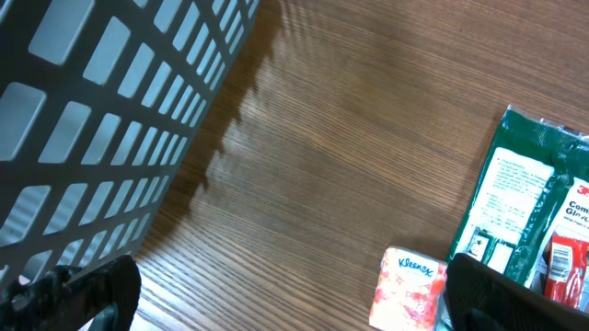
Estimate the true distance between the orange Kleenex pack seen at x=409, y=290 and the point at x=351, y=239. Round it.
7 centimeters

How far is the point at x=529, y=125 from me, looking through this camera? Round it.
29 centimeters

From the camera, how far is the point at x=92, y=226? Round it.
19 centimeters

Is it the point at x=219, y=306 or the point at x=179, y=123 that's closer to the camera?
the point at x=179, y=123

Depth to the orange Kleenex pack seen at x=409, y=290, please. Round it.
26 centimeters

How far does the point at x=179, y=123 sit from the point at x=439, y=17? Round it.
28 centimeters

